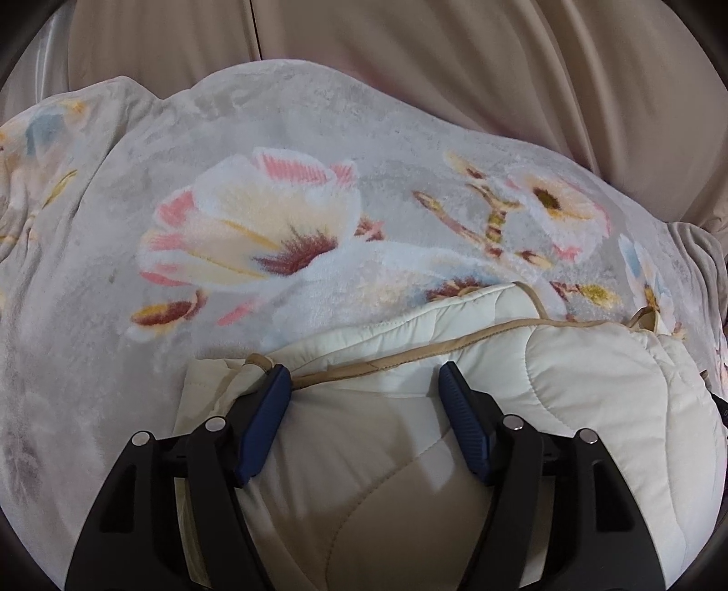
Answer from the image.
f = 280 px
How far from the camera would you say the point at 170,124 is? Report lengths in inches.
roughly 8.9 in

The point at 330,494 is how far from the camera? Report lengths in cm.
roughly 8.1 cm

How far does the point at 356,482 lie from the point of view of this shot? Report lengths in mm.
roughly 84 mm

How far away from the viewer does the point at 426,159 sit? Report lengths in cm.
roughly 26.2 cm

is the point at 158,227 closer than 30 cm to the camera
yes

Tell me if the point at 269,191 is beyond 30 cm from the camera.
no

